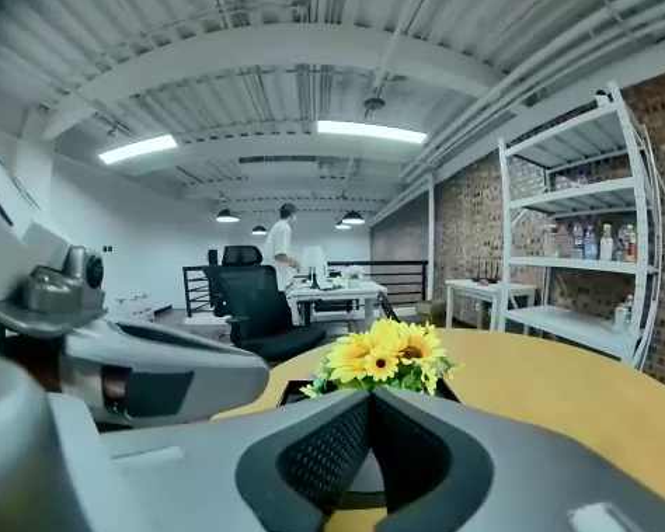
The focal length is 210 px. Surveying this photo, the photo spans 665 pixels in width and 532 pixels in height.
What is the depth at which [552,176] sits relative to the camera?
123.7 cm

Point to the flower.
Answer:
[382,357]

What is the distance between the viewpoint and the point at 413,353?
24.3 cm

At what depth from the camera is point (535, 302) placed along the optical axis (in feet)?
4.795

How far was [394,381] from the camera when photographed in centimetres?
21.6

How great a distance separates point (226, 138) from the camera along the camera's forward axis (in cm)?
306.4

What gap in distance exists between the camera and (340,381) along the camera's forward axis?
8.95 inches
